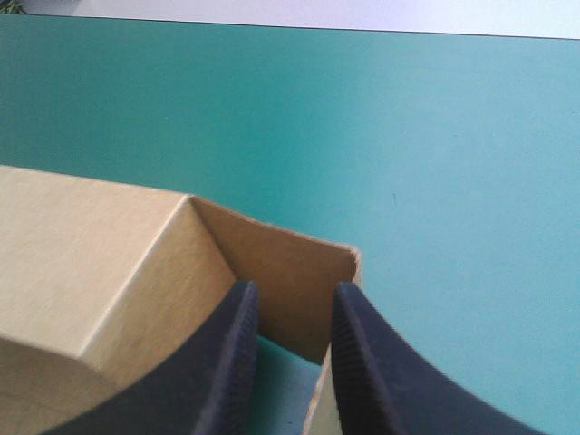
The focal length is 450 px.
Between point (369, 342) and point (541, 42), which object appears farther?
point (541, 42)

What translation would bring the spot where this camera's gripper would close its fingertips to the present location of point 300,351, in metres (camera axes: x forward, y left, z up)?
(0.252, -0.008, -0.097)

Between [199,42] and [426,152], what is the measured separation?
0.339 m

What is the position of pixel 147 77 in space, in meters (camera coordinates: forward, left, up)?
(0.588, 0.185, 0.156)

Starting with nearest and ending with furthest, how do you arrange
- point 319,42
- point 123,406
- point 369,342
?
point 123,406
point 369,342
point 319,42

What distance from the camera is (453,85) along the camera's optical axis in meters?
0.476

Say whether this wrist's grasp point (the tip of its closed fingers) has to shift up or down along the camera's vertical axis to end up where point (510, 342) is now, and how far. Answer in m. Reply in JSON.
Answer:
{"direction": "down", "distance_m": 0.081}

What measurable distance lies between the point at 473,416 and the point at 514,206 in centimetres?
38.2

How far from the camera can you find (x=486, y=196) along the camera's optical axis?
16.26 inches

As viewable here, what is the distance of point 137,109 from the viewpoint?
1.850 ft

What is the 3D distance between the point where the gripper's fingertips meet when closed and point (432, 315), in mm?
285

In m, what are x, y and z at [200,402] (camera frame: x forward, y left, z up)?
(0.067, 0.013, -0.030)

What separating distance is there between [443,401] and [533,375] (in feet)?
1.077

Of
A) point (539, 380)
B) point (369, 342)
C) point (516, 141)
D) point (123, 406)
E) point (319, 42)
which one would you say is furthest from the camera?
point (319, 42)

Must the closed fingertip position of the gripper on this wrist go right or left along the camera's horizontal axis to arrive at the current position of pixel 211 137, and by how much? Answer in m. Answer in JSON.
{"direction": "left", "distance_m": 0.091}

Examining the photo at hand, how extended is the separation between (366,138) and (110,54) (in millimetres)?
387

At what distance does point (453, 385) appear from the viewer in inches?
2.95

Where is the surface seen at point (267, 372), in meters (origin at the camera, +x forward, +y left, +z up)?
(0.381, 0.018, -0.149)

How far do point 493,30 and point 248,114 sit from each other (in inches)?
11.37

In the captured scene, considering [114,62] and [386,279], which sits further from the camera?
[114,62]

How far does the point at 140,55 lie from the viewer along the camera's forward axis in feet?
2.002

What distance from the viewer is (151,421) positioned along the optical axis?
0.061 m

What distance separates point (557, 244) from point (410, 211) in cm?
12.2

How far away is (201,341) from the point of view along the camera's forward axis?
87mm

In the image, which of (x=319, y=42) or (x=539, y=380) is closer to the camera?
(x=539, y=380)

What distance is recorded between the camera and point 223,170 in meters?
0.492

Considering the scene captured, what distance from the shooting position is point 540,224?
1.285 feet
